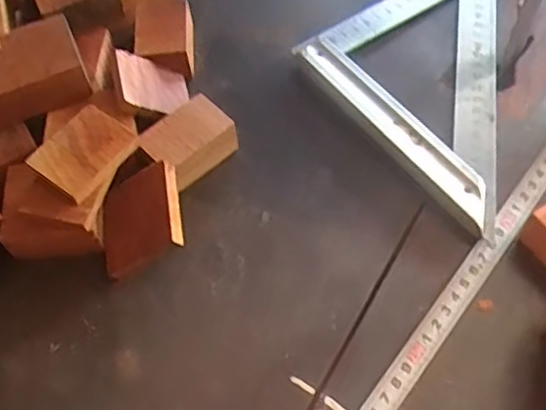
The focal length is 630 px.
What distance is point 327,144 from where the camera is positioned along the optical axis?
0.41m

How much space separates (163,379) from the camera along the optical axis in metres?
0.34

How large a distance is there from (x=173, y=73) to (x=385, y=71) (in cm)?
14.7

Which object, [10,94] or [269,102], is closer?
[10,94]

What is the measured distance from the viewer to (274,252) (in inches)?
14.75

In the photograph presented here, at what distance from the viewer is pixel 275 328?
13.78 inches

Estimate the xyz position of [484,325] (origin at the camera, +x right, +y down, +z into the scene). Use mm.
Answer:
(114, 65, 346)

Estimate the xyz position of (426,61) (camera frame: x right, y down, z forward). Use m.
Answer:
(0.106, -0.099, 0.442)

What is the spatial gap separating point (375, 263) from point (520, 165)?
112mm

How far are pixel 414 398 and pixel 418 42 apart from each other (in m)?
0.25

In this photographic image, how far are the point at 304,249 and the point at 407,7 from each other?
0.21m

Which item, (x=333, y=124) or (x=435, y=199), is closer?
(x=435, y=199)

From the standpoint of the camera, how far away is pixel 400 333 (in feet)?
1.12

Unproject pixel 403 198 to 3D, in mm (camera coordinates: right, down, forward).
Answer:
(79, -4, 386)

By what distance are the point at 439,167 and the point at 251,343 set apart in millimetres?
154

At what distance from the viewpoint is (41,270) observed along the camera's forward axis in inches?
14.46

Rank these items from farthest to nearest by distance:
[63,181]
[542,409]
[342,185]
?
1. [342,185]
2. [63,181]
3. [542,409]

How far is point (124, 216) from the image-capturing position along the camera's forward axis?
1.223ft

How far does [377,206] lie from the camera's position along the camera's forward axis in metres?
0.39

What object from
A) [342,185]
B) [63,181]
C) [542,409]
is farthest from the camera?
[342,185]

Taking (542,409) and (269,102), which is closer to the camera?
(542,409)

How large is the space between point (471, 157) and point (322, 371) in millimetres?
161

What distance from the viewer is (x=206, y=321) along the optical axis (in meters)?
0.35
